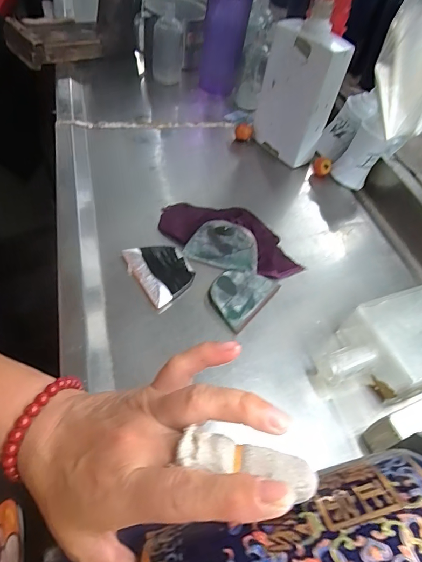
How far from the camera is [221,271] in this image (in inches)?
17.31

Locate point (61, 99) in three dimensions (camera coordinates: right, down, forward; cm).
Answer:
(-26.6, -32.3, 67.6)

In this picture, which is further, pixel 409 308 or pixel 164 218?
pixel 164 218

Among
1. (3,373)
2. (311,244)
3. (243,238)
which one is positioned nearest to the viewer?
(3,373)

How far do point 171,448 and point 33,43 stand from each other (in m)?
0.735

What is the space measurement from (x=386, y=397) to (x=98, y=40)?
2.587 feet

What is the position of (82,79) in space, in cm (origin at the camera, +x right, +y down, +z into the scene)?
(-23.6, -37.2, 70.1)

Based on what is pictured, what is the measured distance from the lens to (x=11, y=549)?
25.7cm

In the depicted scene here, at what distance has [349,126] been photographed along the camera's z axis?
593 mm

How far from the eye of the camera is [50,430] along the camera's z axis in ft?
0.715

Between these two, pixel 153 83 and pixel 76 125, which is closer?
pixel 76 125

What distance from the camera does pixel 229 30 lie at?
0.668m

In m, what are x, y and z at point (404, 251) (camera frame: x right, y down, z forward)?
(0.282, -0.044, 0.560)

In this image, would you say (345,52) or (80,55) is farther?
(80,55)

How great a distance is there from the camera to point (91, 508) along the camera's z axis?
182 mm

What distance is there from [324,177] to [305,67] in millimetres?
157

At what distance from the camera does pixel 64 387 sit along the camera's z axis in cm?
24.5

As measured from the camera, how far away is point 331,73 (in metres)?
0.502

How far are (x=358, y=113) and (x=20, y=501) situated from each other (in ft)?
2.063

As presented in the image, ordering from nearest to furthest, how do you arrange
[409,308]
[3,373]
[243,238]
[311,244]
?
[3,373] → [409,308] → [243,238] → [311,244]

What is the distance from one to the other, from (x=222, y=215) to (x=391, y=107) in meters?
0.213

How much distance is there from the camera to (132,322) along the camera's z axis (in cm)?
38.3

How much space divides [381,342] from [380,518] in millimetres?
208
